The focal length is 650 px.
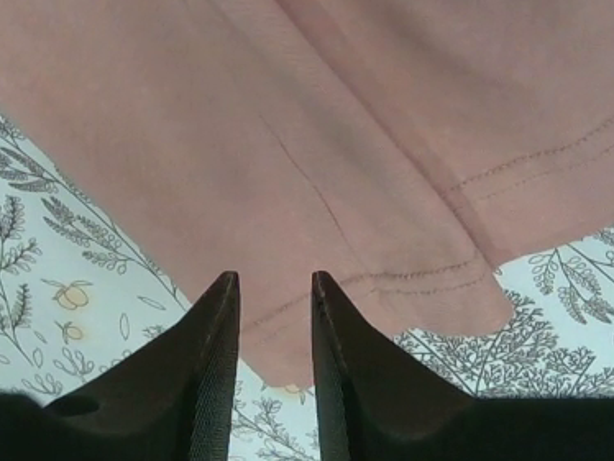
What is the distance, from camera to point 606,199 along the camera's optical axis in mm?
191

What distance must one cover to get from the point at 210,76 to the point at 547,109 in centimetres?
9.4

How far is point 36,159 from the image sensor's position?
0.678ft

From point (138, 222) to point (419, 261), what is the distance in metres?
0.094

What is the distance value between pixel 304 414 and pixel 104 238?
0.108 meters

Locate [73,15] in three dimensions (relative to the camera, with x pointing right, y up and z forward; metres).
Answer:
(-0.066, 0.061, 0.176)

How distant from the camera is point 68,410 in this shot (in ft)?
0.238

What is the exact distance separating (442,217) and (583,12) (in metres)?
0.069

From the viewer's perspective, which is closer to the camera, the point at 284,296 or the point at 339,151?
the point at 339,151

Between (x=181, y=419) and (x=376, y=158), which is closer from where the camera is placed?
(x=181, y=419)

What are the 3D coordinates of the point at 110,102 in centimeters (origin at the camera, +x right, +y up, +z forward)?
(-5.9, 3.9, 19.1)

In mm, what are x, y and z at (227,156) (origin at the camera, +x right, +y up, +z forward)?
(-25, 23, 198)

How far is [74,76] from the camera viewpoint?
0.187 m

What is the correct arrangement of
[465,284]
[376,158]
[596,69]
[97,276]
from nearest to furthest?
[596,69] < [376,158] < [465,284] < [97,276]

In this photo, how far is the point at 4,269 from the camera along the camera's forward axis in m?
0.238

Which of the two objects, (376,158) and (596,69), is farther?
(376,158)

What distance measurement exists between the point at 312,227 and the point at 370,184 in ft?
0.082

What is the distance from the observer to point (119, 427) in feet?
0.211

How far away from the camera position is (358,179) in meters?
0.195

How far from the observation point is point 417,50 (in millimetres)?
172

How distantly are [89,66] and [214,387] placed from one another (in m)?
0.122

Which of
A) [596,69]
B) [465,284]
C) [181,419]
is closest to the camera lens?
[181,419]

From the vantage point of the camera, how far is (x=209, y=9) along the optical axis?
17.1 cm
